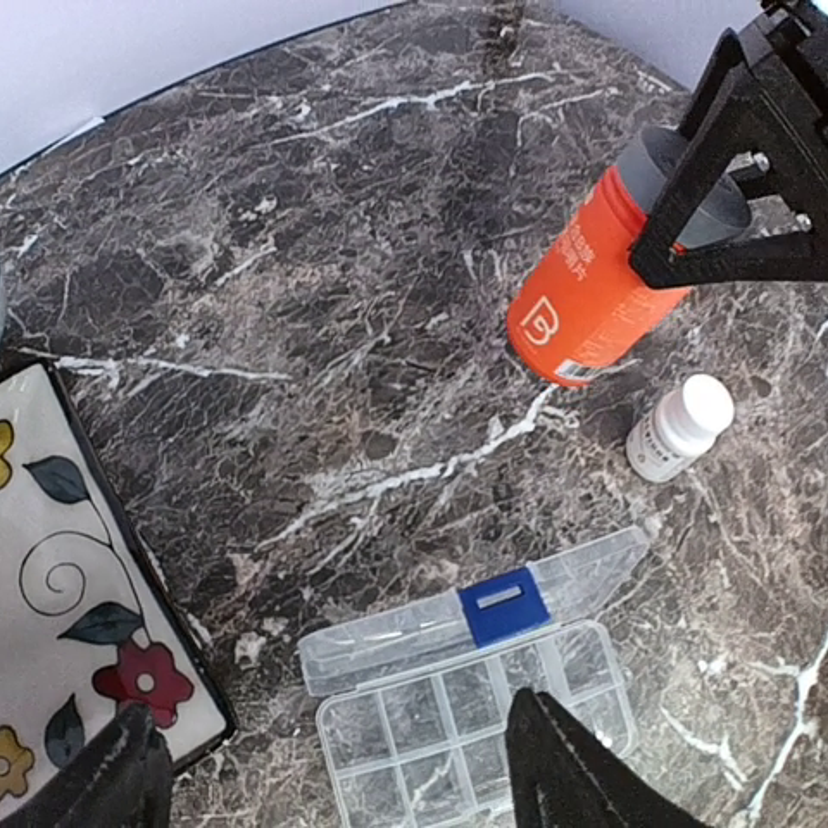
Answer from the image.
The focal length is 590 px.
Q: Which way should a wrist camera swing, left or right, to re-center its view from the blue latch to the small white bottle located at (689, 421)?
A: Right.
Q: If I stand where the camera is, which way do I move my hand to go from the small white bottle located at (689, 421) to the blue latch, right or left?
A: Left.
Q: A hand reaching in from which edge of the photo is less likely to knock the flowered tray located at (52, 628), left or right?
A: Right.
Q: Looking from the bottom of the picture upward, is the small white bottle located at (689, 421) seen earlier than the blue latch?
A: No.
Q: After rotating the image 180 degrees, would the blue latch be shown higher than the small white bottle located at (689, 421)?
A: Yes.
